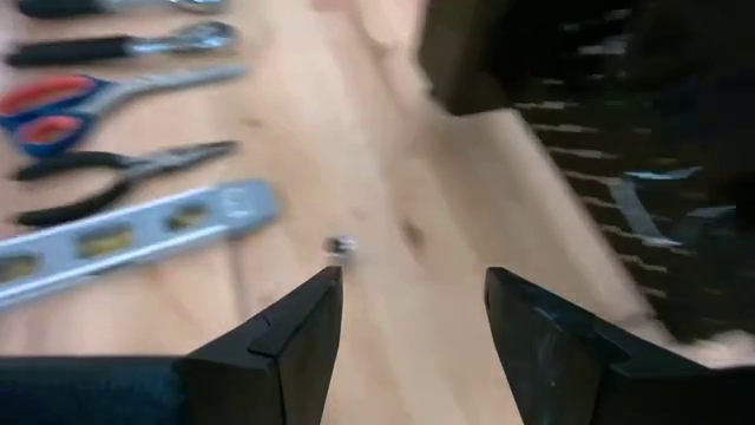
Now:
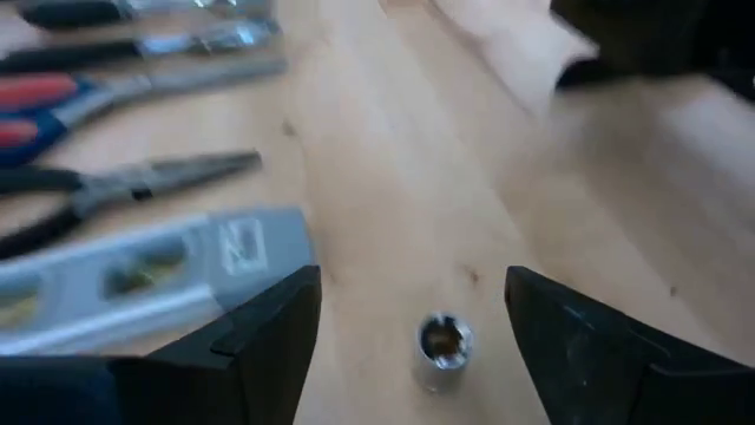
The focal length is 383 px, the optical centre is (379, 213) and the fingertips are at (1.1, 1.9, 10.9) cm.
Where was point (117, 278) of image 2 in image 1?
[170, 220]
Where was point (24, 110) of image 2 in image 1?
[59, 103]
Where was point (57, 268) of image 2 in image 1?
[134, 215]
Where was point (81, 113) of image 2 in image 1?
[105, 107]
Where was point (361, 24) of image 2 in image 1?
[299, 28]
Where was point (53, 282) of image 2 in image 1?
[136, 223]
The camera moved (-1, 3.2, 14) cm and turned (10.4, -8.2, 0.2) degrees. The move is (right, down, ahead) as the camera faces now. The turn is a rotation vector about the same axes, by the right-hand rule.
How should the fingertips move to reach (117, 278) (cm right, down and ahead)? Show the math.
In image 1: (170, 220)
Lens distortion: small
Without the rotation = (170, 220) rotated by (-10.4, 8.2, -0.2) degrees = (233, 289)
Disparity in x = 233 - 117 = 116 px
Pixels from centre = 233 - 379 = -146 px
Depth = (focal length · move right - pixels from centre · move ahead) / disparity = (383 · (-1) - (-146) · 14) / 116 = (-383 - (-2044)) / 116 = 1661 / 116 = 14.3 cm
Right of the camera = (x - centre x) · depth / focal length = (117 - 379) · 14.3 / 383 = -9.8 cm
Down from the camera = (y - centre y) · depth / focal length = (278 - 213) · 14.3 / 383 = 2.4 cm
From the fingertips = (right, down, depth) - fingertips = (-9.8, 2.4, 14.3) - (1.1, 1.9, 10.9) = (-10.9, 0.5, 3.4) cm
Between the fingers? no
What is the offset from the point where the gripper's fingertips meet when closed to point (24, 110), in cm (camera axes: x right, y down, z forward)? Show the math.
In image 1: (59, 103)
Lens distortion: small
Without the rotation = (59, 103) rotated by (-10.4, 8.2, -0.2) degrees = (151, 183)
Disparity in x = 151 - 24 = 127 px
Pixels from centre = 151 - 379 = -228 px
Depth = (focal length · move right - pixels from centre · move ahead) / disparity = (383 · (-1) - (-228) · 14) / 127 = (-383 - (-3192)) / 127 = 2809 / 127 = 22.1 cm
Right of the camera ≈ -20.8 cm
Down from the camera ≈ -6.0 cm
From the fingertips = (right, down, depth) - fingertips = (-20.8, -6.0, 22.1) - (1.1, 1.9, 10.9) = (-21.9, -7.9, 11.2) cm
Between the fingers? no
